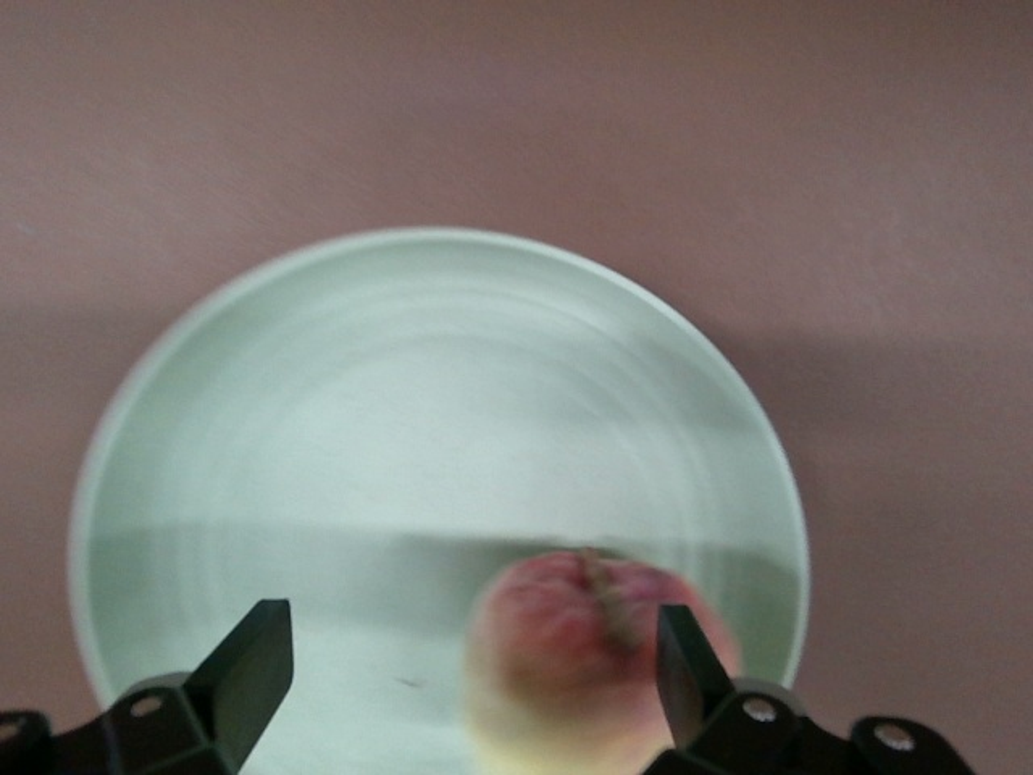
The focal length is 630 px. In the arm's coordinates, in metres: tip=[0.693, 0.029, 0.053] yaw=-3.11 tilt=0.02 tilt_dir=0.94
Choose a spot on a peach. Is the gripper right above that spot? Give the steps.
Peach: at (599, 659)
Spot straight below the gripper: (488, 547)
Error right in the picture ≈ 0.032 m
Error up in the picture ≈ -0.012 m
Picture right, in the arm's axes = (cos(yaw), sin(yaw)) = (cos(-3.11), sin(-3.11)) = (-1.000, -0.032)
Picture up, in the arm's axes = (-sin(yaw), cos(yaw)) = (0.032, -1.000)
Move = error right · picture right + error up · picture up = 0.032 · (-1.000, -0.032) + (-0.012) · (0.032, -1.000) = (-0.032, 0.011) m
Goal = tip + move = (0.693, 0.029) + (-0.032, 0.011) = (0.661, 0.040) m
Distance to move = √((-0.032)² + 0.011²) = 0.034 m
Lined up (within 0.02 m)? 0.034 ≥ 0.02, so no
